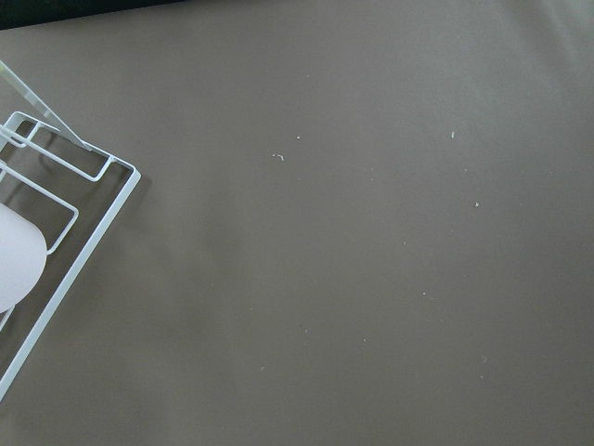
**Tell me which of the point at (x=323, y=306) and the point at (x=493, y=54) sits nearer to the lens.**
point at (x=323, y=306)

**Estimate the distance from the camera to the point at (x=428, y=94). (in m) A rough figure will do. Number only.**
0.42

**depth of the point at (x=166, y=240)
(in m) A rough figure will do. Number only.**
0.38

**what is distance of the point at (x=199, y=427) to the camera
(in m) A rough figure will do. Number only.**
0.34

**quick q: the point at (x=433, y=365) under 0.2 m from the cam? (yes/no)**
No.

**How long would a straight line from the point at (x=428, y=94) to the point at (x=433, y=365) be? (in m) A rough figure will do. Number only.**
0.25

